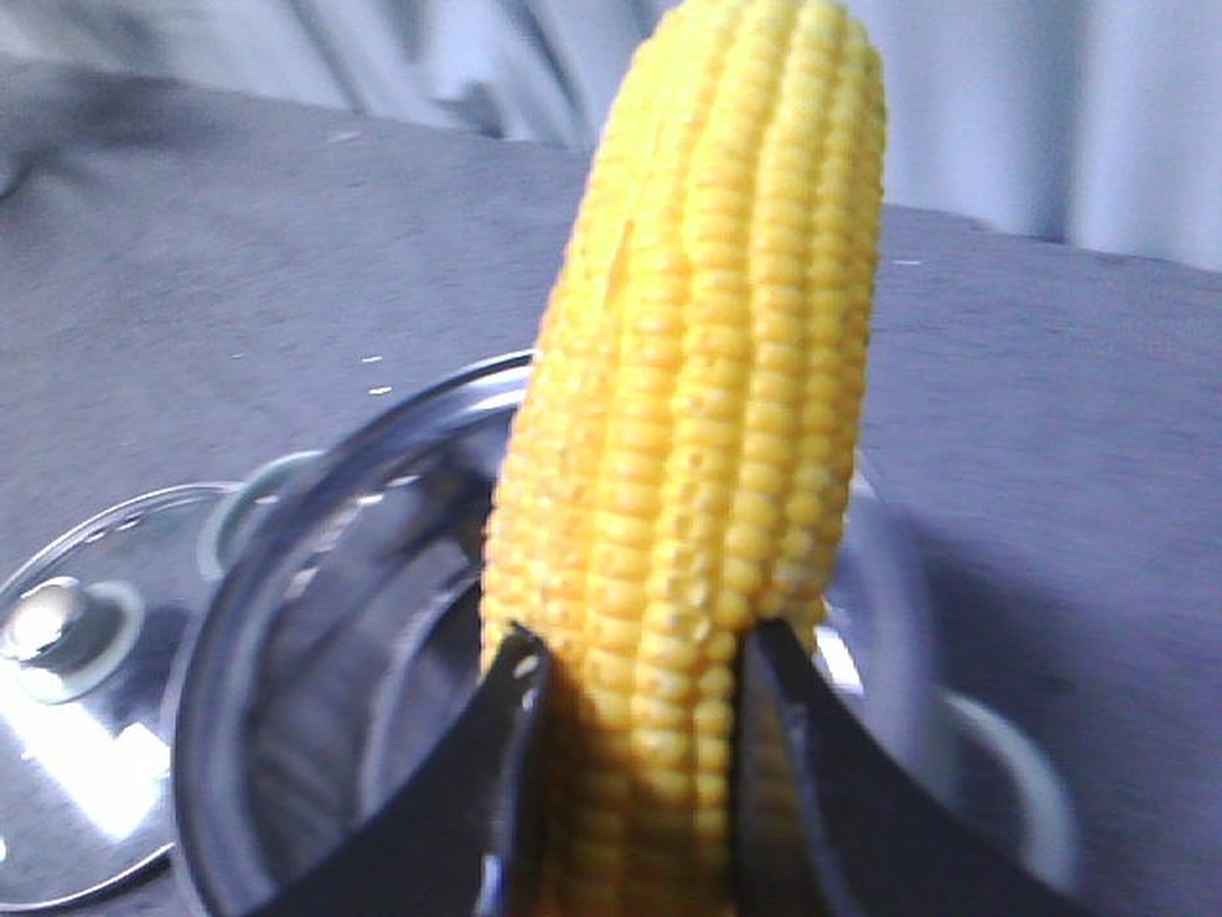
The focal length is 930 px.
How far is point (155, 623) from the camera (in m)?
0.51
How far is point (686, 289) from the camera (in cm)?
10.5
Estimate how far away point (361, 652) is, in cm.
36.2
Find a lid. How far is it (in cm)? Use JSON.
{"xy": [100, 612], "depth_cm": 47.8}
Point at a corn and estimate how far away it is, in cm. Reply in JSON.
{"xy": [673, 491], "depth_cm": 9.8}
